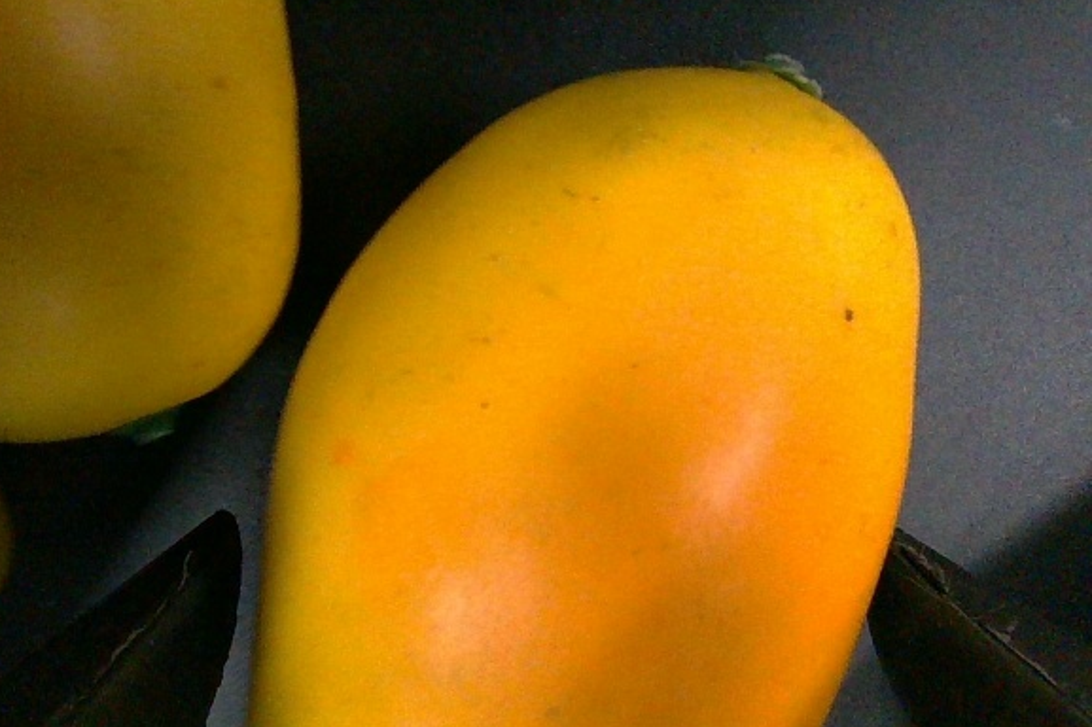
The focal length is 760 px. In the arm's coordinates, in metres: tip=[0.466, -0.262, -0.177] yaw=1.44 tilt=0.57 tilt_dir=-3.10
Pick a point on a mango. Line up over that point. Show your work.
Mango: pixel (600, 462)
Spot straight below the gripper: (546, 544)
Error right in the picture ≈ 0.005 m
Error up in the picture ≈ 0.014 m
Picture right, in the arm's axes = (cos(yaw), sin(yaw)) = (cos(1.44), sin(1.44)) = (0.130, 0.991)
Picture up, in the arm's axes = (-sin(yaw), cos(yaw)) = (-0.991, 0.130)
Move = error right * picture right + error up * picture up = 0.005 * (0.130, 0.991) + 0.014 * (-0.991, 0.130) = (-0.013, 0.007) m
Goal = tip + move = (0.466, -0.262) + (-0.013, 0.007) = (0.453, -0.255) m
Length of the move = sqrt((-0.013)^2 + 0.007^2) = 0.015 m
Lined up before moving (within 0.02 m)? 0.015 < 0.02, so yes
